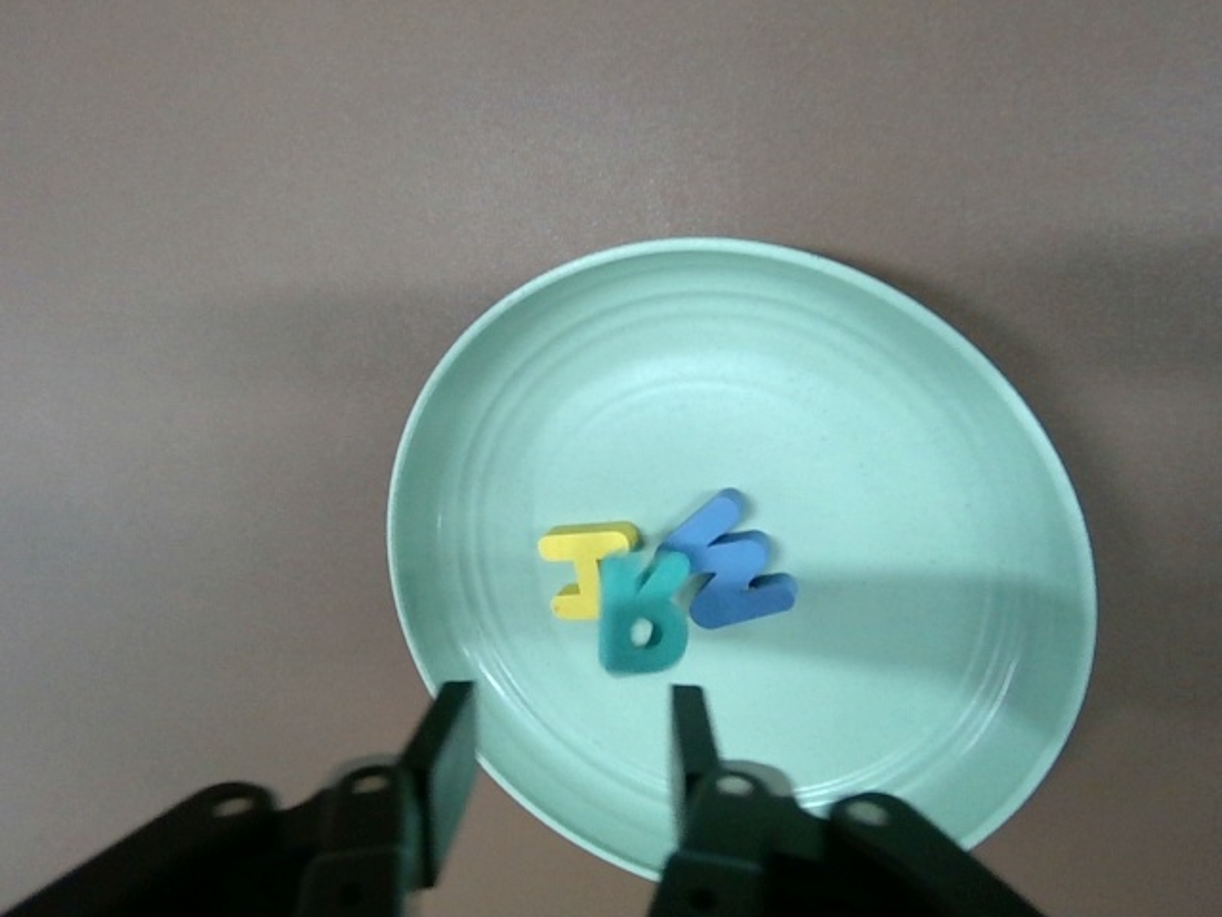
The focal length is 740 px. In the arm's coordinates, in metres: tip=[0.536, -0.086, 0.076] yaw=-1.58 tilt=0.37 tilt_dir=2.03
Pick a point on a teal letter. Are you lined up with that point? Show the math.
Teal letter: at (644, 623)
Spot straight below the gripper: (655, 615)
Gap right in the picture ≈ -0.005 m
Gap up in the picture ≈ -0.007 m
Picture right, in the arm's axes = (cos(yaw), sin(yaw)) = (cos(-1.58), sin(-1.58)) = (-0.009, -1.000)
Picture up, in the arm's axes = (-sin(yaw), cos(yaw)) = (1.000, -0.009)
Move = gap right × picture right + gap up × picture up = -0.005 × (-0.009, -1.000) + (-0.007) × (1.000, -0.009) = (-0.007, 0.005) m
New position = tip + move = (0.536, -0.086) + (-0.007, 0.005) = (0.529, -0.081) m
Length of the move = √((-0.007)² + 0.005²) = 0.009 m
Lined up (within 0.02 m)? 0.009 < 0.02, so yes
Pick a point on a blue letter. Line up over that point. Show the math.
Blue letter: at (728, 566)
Spot straight below the gripper: (655, 615)
Gap right in the picture ≈ 0.022 m
Gap up in the picture ≈ 0.017 m
Picture right, in the arm's axes = (cos(yaw), sin(yaw)) = (cos(-1.58), sin(-1.58)) = (-0.009, -1.000)
Picture up, in the arm's axes = (-sin(yaw), cos(yaw)) = (1.000, -0.009)
Move = gap right × picture right + gap up × picture up = 0.022 × (-0.009, -1.000) + 0.017 × (1.000, -0.009) = (0.017, -0.022) m
New position = tip + move = (0.536, -0.086) + (0.017, -0.022) = (0.553, -0.108) m
Length of the move = √(0.017² + (-0.022)²) = 0.028 m
Lined up already (within 0.02 m)? 0.028 ≥ 0.02, so no
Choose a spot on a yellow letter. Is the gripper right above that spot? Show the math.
Yellow letter: at (585, 568)
Spot straight below the gripper: (655, 615)
Gap right in the picture ≈ -0.024 m
Gap up in the picture ≈ 0.011 m
Picture right, in the arm's axes = (cos(yaw), sin(yaw)) = (cos(-1.58), sin(-1.58)) = (-0.009, -1.000)
Picture up, in the arm's axes = (-sin(yaw), cos(yaw)) = (1.000, -0.009)
Move = gap right × picture right + gap up × picture up = -0.024 × (-0.009, -1.000) + 0.011 × (1.000, -0.009) = (0.011, 0.024) m
New position = tip + move = (0.536, -0.086) + (0.011, 0.024) = (0.547, -0.062) m
Length of the move = √(0.011² + 0.024²) = 0.026 m
Lined up (within 0.02 m)? 0.026 ≥ 0.02, so no
